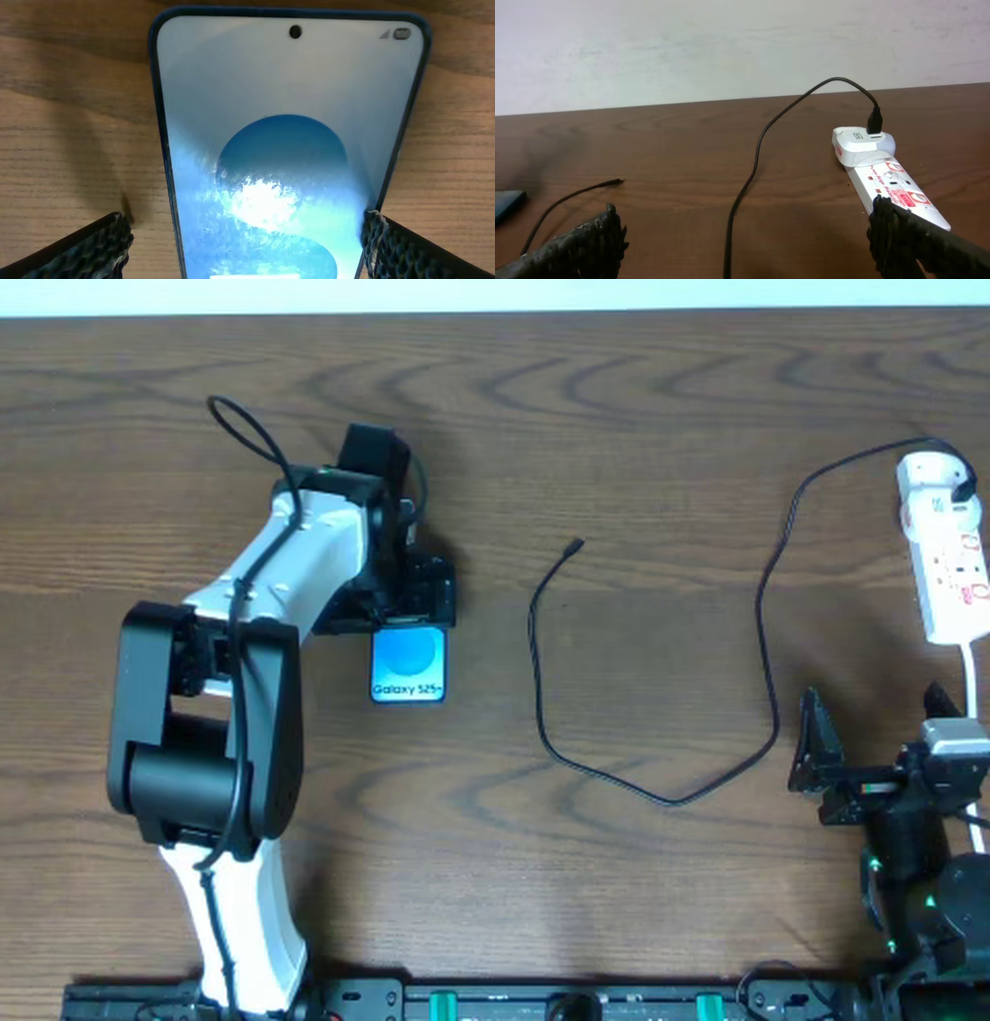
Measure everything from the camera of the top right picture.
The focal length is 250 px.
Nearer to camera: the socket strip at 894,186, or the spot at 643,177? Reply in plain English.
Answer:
Looking at the socket strip at 894,186 and the spot at 643,177, what sits nearer the lens is the socket strip at 894,186.
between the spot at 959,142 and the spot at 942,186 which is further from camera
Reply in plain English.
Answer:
Between the spot at 942,186 and the spot at 959,142, the one that lies farther from the camera is the spot at 959,142.
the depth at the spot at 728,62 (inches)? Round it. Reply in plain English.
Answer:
Relative to the camera, the spot at 728,62 sits at a depth of 23 inches.
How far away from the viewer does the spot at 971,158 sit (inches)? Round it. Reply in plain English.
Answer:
The spot at 971,158 sits 14 inches from the camera.
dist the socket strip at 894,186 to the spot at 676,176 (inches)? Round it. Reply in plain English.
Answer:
The real-world distance between the socket strip at 894,186 and the spot at 676,176 is approximately 12 inches.
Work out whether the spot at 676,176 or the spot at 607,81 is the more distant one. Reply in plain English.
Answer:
In this photo, of the spot at 676,176 and the spot at 607,81, the more distant one is the spot at 607,81.
